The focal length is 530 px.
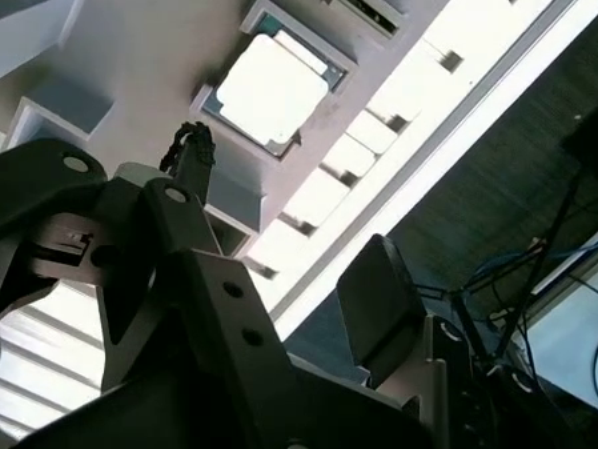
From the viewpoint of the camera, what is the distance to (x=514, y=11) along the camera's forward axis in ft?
0.859

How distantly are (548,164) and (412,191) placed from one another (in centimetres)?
106.1

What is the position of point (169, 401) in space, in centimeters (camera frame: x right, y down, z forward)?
(-1.8, 2.5, 7.2)

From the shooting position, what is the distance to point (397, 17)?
9.11 inches

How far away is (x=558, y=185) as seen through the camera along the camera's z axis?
1268 mm

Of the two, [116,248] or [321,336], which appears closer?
[116,248]

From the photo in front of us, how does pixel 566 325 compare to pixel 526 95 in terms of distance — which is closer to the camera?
pixel 526 95

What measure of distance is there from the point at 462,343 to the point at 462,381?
0.060 feet

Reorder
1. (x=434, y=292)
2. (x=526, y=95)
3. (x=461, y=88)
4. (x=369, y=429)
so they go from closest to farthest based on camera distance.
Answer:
(x=369, y=429) < (x=461, y=88) < (x=526, y=95) < (x=434, y=292)

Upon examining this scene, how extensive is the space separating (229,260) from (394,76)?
20.3cm

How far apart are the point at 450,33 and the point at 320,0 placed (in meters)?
0.067

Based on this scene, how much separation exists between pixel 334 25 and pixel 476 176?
1.066 metres

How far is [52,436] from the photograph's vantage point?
6.0 cm

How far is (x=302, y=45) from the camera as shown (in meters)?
0.245

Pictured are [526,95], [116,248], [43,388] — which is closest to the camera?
[116,248]

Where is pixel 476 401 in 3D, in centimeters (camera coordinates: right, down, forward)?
(3.2, 3.2, 9.8)

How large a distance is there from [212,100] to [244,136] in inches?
0.95

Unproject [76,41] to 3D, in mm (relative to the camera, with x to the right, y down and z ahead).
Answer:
(-108, -89, 250)

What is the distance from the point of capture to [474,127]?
291 millimetres

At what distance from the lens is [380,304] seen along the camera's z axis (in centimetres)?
13.8

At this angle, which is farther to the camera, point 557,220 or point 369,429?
point 557,220

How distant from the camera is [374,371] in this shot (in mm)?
131

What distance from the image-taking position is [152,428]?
6.7 centimetres
